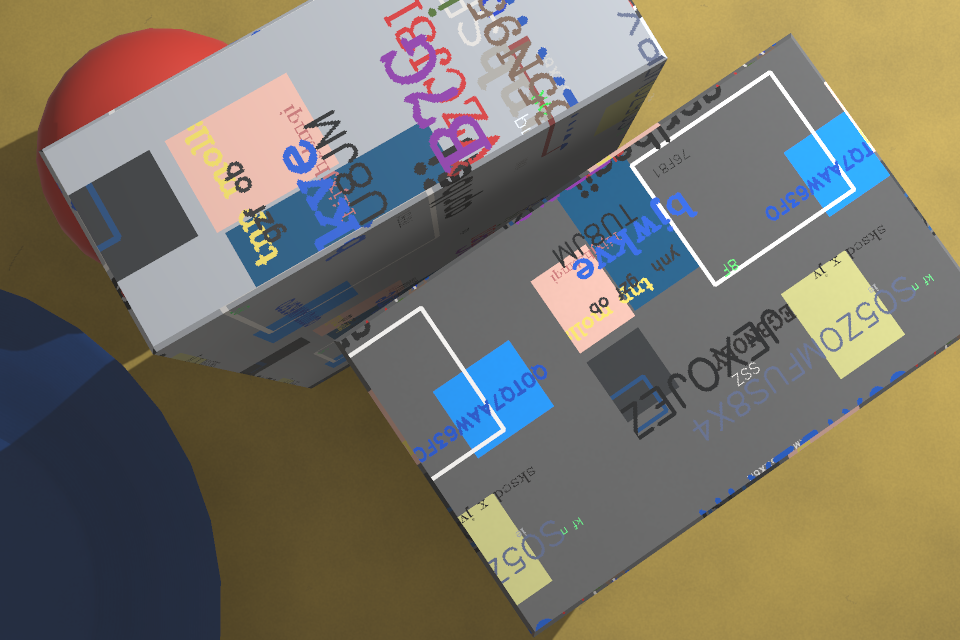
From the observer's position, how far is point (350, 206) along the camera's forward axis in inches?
6.92

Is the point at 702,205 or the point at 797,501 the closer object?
the point at 702,205

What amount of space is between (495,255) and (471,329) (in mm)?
13

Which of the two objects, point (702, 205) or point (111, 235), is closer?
point (111, 235)

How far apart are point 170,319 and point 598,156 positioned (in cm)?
9.8

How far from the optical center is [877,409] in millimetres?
356

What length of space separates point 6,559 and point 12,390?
0.166 feet

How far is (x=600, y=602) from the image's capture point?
35.0 centimetres

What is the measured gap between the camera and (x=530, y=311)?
0.197 meters

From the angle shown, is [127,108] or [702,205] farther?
[702,205]

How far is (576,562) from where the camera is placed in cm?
19.3

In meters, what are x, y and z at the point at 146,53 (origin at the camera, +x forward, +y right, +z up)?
(0.302, -0.087, 0.070)

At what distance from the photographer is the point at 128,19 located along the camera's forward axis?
36.4 centimetres

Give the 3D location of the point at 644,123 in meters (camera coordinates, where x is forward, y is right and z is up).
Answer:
(0.363, 0.052, 0.062)

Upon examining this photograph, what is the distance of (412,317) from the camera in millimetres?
196

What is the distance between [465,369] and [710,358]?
42 millimetres

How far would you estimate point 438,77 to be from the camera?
178 mm
